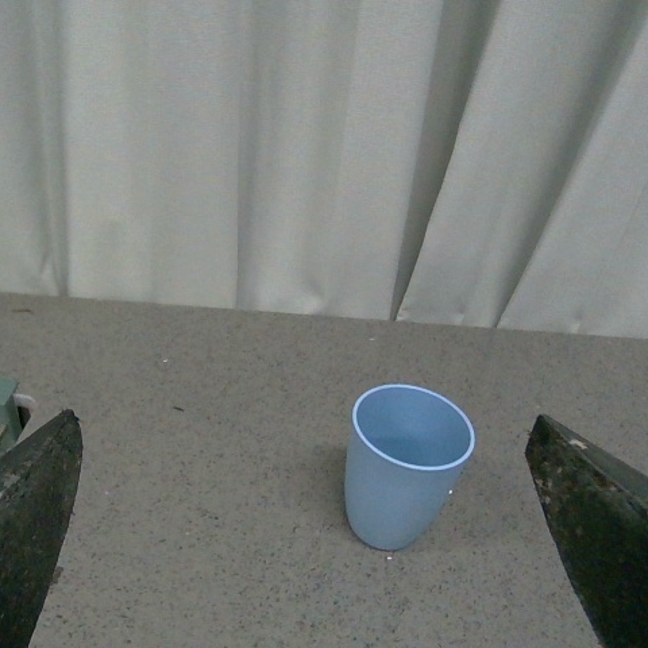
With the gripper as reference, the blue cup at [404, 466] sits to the right.
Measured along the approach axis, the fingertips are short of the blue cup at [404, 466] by 0.160 m.
